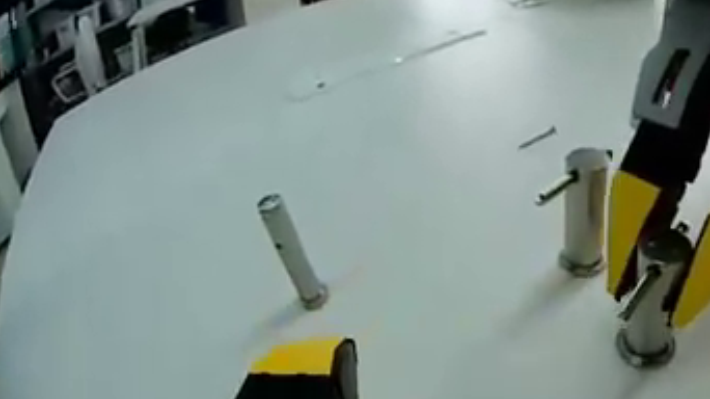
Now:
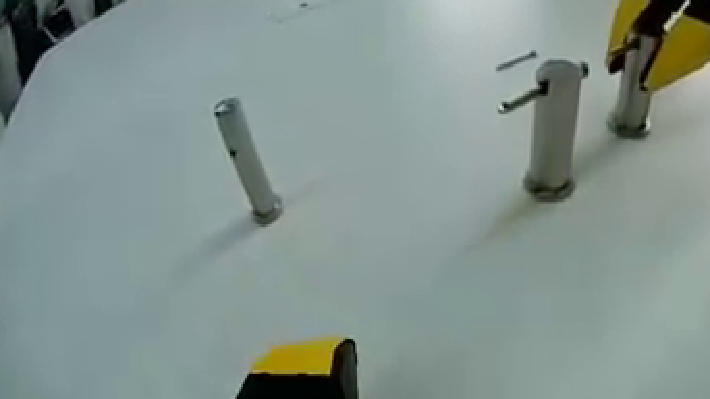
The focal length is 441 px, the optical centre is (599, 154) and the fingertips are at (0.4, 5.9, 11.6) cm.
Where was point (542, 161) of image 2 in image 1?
[576, 241]
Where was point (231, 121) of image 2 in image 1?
[276, 217]
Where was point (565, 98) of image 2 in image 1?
[594, 184]
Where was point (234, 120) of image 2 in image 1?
[279, 216]
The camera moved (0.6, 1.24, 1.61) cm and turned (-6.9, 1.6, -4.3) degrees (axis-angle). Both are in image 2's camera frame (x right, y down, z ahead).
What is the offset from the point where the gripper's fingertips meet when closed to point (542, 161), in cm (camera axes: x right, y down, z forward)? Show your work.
Match in image 1: (576, 241)
Lens distortion: small
Without the rotation = (576, 241) rotated by (6.9, -1.6, 4.3) degrees = (560, 185)
Parallax in y = 185 - 161 = 24 px
Pixels from centre = 185 - 154 = 31 px
Depth = (focal length × move down - pixels from centre × move ahead) / parallax = (441 × 1.24 - 31 × 1.61) / 24 = (546.84 - 49.91) / 24 = 496.93 / 24 = 20.7 cm
Right of the camera = (x - centre x) × depth / focal length = (542 - 599) × 20.7 / 441 = -2.7 cm
Down from the camera = (y - centre y) × depth / focal length = (161 - 154) × 20.7 / 441 = 0.3 cm
From the fingertips = (right, down, depth) - fingertips = (-2.7, 0.3, 20.7) - (0.4, 5.9, 11.6) = (-3.1, -5.6, 9.1) cm
Between the fingers? no
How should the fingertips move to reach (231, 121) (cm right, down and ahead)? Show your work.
Match in image 1: (276, 217)
Lens distortion: too large to triangulate
Estimated depth ≈ 13.6 cm
Right of the camera ≈ -15.4 cm
Down from the camera ≈ -1.4 cm
From the fingertips = (right, down, depth) - fingertips = (-15.4, -1.4, 13.6) - (0.4, 5.9, 11.6) = (-15.8, -7.3, 2.0) cm
Between the fingers? no
